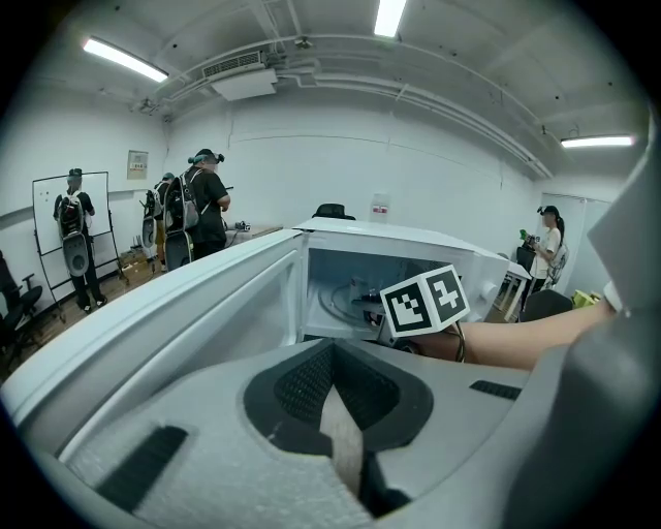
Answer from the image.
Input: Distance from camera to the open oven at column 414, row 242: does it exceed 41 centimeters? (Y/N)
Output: N.
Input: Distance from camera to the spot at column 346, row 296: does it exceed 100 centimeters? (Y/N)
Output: N.
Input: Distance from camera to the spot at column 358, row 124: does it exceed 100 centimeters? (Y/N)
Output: Y.
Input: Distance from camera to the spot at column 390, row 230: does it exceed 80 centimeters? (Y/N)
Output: N.
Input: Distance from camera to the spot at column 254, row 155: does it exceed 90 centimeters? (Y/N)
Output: Y.
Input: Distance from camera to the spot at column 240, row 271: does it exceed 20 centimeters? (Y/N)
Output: N.
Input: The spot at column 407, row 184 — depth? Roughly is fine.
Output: From the viewpoint of this photo, the spot at column 407, row 184 is 212 centimeters away.
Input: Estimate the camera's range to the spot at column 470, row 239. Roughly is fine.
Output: In camera coordinates, the spot at column 470, row 239 has a depth of 230 centimeters.
